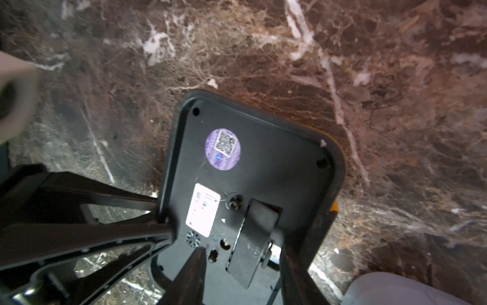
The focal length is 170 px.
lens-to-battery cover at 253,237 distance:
10.5 cm
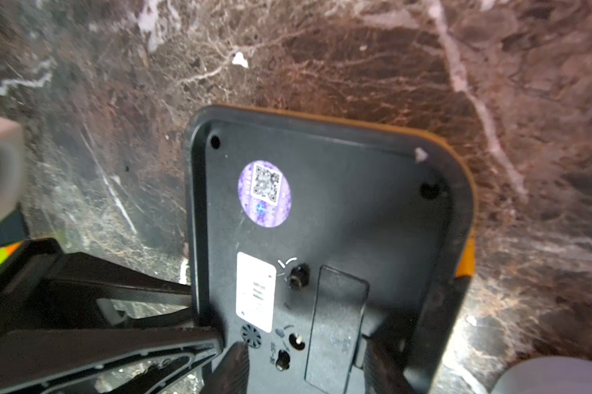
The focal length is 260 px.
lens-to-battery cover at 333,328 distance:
9.8 cm
